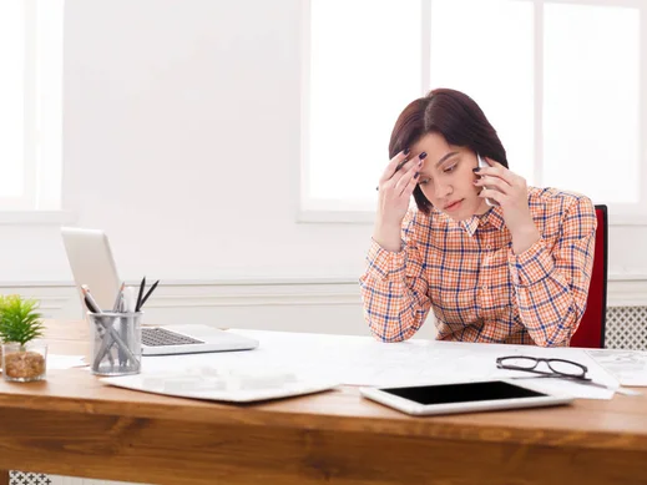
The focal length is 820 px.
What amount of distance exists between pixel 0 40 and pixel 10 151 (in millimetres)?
379

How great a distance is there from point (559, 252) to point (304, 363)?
670 millimetres

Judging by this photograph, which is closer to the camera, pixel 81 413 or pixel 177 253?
pixel 81 413

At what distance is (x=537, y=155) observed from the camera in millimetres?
3120

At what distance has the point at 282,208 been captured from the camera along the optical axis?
9.04 feet

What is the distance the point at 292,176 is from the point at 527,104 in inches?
40.5

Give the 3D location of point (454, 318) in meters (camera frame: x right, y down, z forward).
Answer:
(0.29, 0.17, 1.81)

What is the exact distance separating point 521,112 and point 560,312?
1660mm

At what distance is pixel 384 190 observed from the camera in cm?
173

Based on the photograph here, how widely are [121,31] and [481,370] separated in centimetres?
183

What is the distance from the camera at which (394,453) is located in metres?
0.92

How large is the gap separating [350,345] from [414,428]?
652mm

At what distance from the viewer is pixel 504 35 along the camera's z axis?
3.16m

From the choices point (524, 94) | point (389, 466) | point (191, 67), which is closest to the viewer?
point (389, 466)

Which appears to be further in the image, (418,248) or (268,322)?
(268,322)

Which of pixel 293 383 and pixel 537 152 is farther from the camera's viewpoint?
pixel 537 152

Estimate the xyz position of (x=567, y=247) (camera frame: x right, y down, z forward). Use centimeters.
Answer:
(51, 1, 170)

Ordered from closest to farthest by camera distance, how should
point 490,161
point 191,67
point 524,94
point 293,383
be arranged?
point 293,383
point 490,161
point 191,67
point 524,94

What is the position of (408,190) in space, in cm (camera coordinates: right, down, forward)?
(18, -11, 171)

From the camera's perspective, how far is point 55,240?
103 inches

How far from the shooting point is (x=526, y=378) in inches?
47.0

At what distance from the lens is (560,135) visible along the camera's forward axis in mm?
3168

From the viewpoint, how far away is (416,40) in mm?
3068
